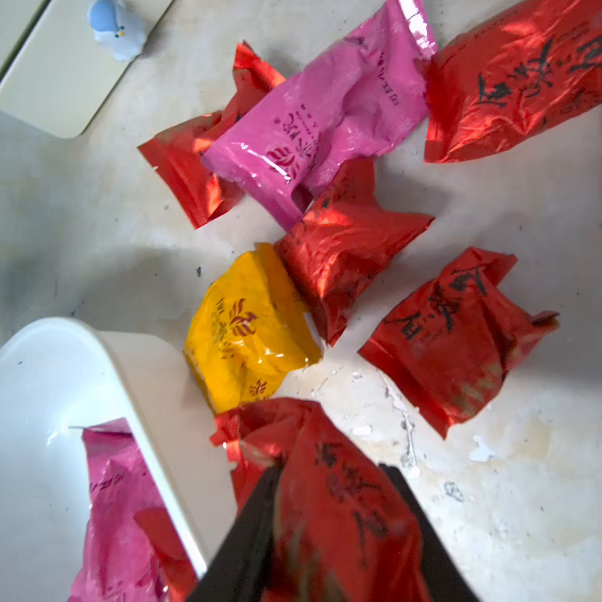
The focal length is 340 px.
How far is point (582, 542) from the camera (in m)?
0.15
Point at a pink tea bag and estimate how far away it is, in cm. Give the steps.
Position in the image: (351, 105)
Endpoints: (243, 189), (434, 39)
Size in pixels = √((434 − 243)² + (189 − 39)²) = 243 px
Physical size ≈ 12.1 cm
Depth = focal length × physical size / size in pixels = 340 × 12.1 / 243 = 16.9 cm
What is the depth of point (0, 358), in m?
0.17
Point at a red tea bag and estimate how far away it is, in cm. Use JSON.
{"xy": [455, 337], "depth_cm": 14.7}
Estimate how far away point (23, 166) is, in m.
0.27
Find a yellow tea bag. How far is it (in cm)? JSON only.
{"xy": [248, 339], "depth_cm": 14.1}
